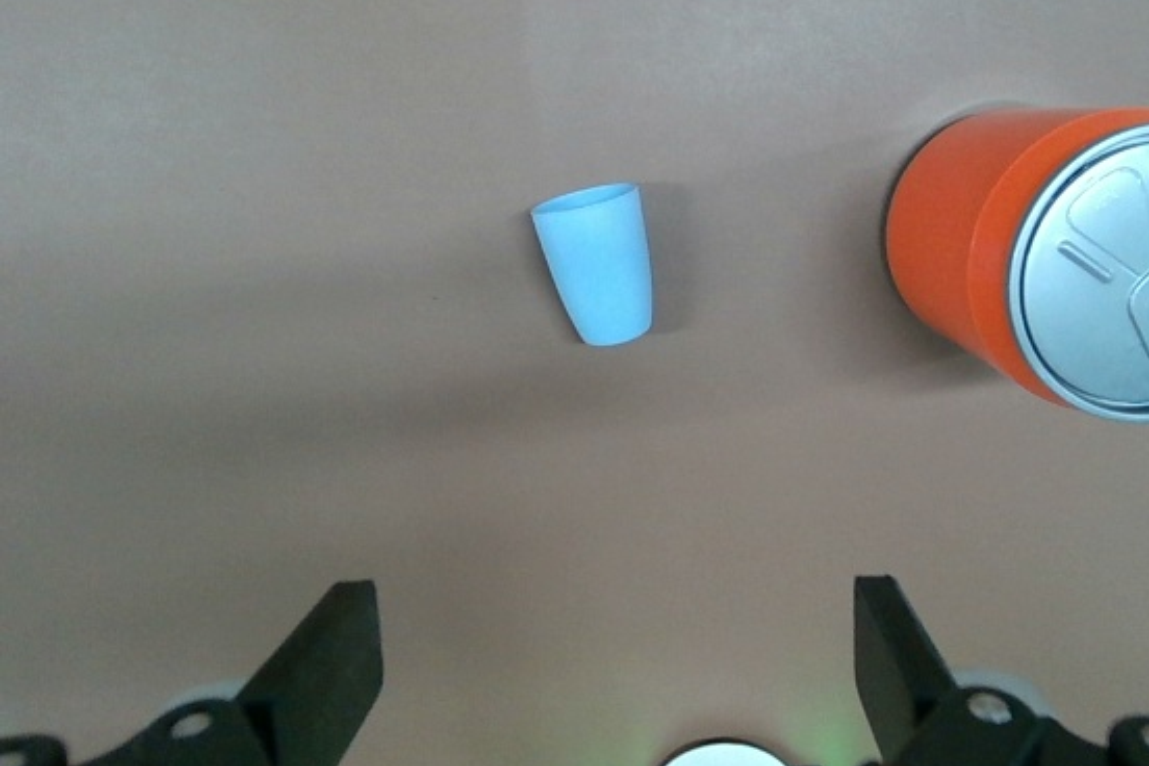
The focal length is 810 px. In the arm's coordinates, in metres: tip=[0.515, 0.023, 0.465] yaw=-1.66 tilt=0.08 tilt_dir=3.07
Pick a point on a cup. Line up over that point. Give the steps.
Cup: at (590, 230)
Going straight down, the gripper lands at: (649, 259)
Error right in the image ≈ -0.040 m
Error up in the image ≈ 0.025 m
Image right, in the arm's axes = (cos(yaw), sin(yaw)) = (cos(-1.66), sin(-1.66)) = (-0.089, -0.996)
Image up, in the arm's axes = (-sin(yaw), cos(yaw)) = (0.996, -0.089)
Move = error right × image right + error up × image up = -0.040 × (-0.089, -0.996) + 0.025 × (0.996, -0.089) = (0.028, 0.038) m
Goal = tip + move = (0.515, 0.023) + (0.028, 0.038) = (0.543, 0.061) m
Length of the move = √(0.028² + 0.038²) = 0.047 m
Lined up to begin with (within 0.02 m)? 0.047 ≥ 0.02, so no
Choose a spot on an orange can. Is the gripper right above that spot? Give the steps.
Orange can: at (1112, 252)
Going straight down, the gripper lands at: (649, 259)
Error right in the image ≈ 0.253 m
Error up in the image ≈ 0.026 m
Image right, in the arm's axes = (cos(yaw), sin(yaw)) = (cos(-1.66), sin(-1.66)) = (-0.089, -0.996)
Image up, in the arm's axes = (-sin(yaw), cos(yaw)) = (0.996, -0.089)
Move = error right × image right + error up × image up = 0.253 × (-0.089, -0.996) + 0.026 × (0.996, -0.089) = (0.003, -0.254) m
Goal = tip + move = (0.515, 0.023) + (0.003, -0.254) = (0.518, -0.231) m
Length of the move = √(0.003² + (-0.254)²) = 0.254 m
Lined up (within 0.02 m)? 0.254 ≥ 0.02, so no
